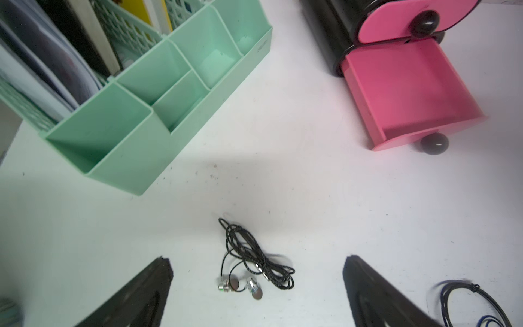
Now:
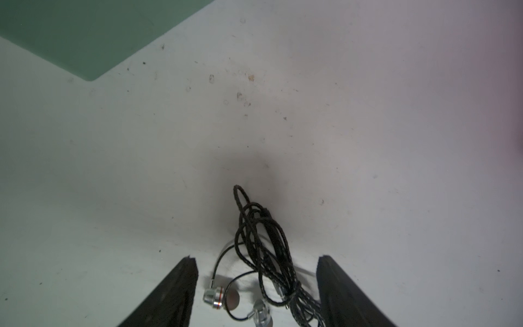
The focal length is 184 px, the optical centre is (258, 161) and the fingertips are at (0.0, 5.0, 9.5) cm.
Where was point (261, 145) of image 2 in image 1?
[229, 195]
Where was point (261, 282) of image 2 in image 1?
[246, 266]
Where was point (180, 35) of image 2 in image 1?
[178, 160]
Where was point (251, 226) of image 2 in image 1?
[232, 235]
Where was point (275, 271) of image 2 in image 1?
[252, 257]
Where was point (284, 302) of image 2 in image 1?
[261, 272]
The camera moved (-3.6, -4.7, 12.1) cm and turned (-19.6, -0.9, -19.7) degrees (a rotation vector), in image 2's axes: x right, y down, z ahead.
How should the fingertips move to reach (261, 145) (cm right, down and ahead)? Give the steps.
Match in image 1: (229, 195)
Lens distortion: small
Without the rotation = (229, 195) rotated by (19.6, 0.9, 19.7) degrees = (233, 121)
Disparity in x = 233 − 261 = -28 px
Pixels from centre = 233 − 258 = -25 px
Depth = (focal length × move right − pixels from centre × move ahead) ÷ disparity = (184 × (-3.6) − (-25) × 12.1) ÷ (-28) = (-662.4 − (-302.5)) ÷ (-28) = -359.9 ÷ (-28) = 12.9 cm
Right of the camera ≈ 0.3 cm
Down from the camera ≈ -1.0 cm
Offset = (right, down, depth) − fingertips = (0.3, -1.0, 12.9) − (0.0, 5.0, 9.5) = (0.3, -6.0, 3.4) cm
Is that point where the fingertips would close? no
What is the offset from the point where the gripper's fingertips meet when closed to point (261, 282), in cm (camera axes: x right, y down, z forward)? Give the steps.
Match in image 1: (246, 266)
Lens distortion: small
Without the rotation = (246, 266) rotated by (19.6, 0.9, 19.7) degrees = (229, 187)
Disparity in y = 187 − 282 = -95 px
Pixels from centre = 187 − 161 = 26 px
Depth = (focal length × move down − pixels from centre × move ahead) ÷ disparity = (184 × (-4.7) − 26 × 12.1) ÷ (-95) = (-864.8 − 314.6) ÷ (-95) = -1179.4 ÷ (-95) = 12.4 cm
Right of the camera ≈ 0.2 cm
Down from the camera ≈ 7.7 cm
Offset = (right, down, depth) − fingertips = (0.2, 7.7, 12.4) − (0.0, 5.0, 9.5) = (0.2, 2.7, 2.9) cm
Is that point where the fingertips would close? no
